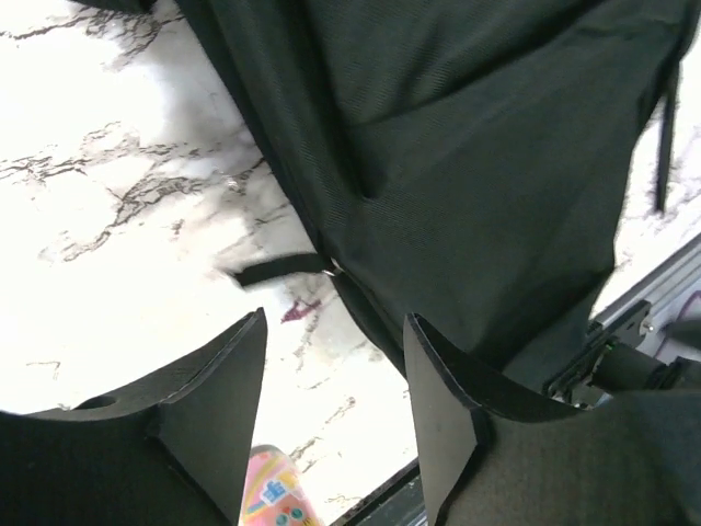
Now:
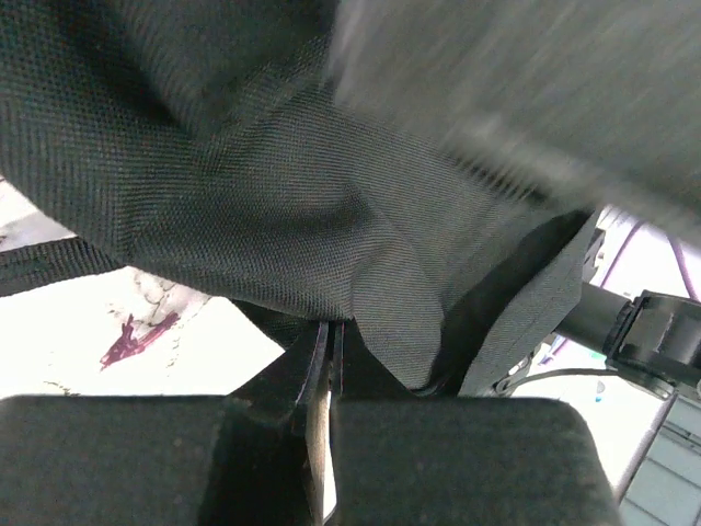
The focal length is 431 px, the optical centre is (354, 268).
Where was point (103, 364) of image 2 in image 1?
[282, 320]
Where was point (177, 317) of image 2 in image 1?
[320, 302]
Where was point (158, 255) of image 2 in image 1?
[330, 263]
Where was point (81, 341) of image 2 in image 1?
[276, 305]
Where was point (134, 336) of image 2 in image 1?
[298, 309]
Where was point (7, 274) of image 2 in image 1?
[261, 264]
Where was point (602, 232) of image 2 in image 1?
[648, 304]
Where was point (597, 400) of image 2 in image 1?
hidden
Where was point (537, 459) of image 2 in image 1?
on the gripper
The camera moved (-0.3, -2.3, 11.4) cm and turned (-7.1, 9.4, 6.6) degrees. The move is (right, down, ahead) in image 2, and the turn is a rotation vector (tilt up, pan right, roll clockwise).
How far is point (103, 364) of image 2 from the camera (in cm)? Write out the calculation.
Match in image 1: (282, 320)
Lens distortion: small
With the camera's turn undone = (282, 320) rotated by (7.1, -9.4, -6.6) degrees = (211, 280)
Shift in x = 211 - 103 = 108 px
Pixels from centre = 211 - 354 = -143 px
Depth = (focal length × move right - pixels from centre × move ahead) / shift = (431 × (-0.3) - (-143) × 11.4) / 108 = (-129.3 - (-1630.2)) / 108 = 1500.9 / 108 = 13.9 cm
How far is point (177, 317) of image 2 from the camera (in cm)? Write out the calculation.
Match in image 1: (320, 302)
Lens distortion: small
With the camera's turn undone = (320, 302) rotated by (7.1, -9.4, -6.6) degrees = (249, 257)
Shift in x = 249 - 177 = 72 px
Pixels from centre = 249 - 354 = -105 px
Depth = (focal length × move right - pixels from centre × move ahead) / shift = (431 × (-0.3) - (-105) × 11.4) / 72 = (-129.3 - (-1197)) / 72 = 1067.7 / 72 = 14.8 cm
